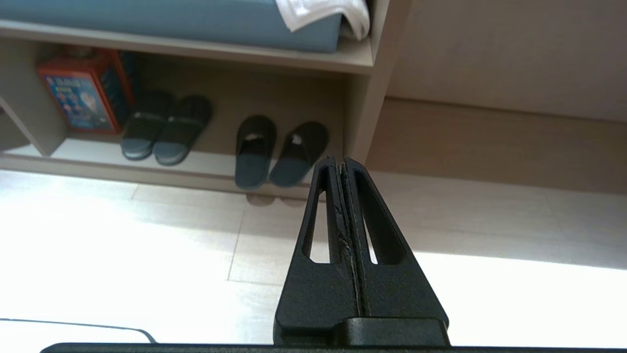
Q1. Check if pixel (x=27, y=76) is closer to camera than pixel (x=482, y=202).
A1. yes

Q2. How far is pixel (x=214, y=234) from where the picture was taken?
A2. 81 centimeters

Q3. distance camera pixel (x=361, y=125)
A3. 69 centimeters

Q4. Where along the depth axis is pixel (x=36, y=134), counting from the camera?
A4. 78 centimeters

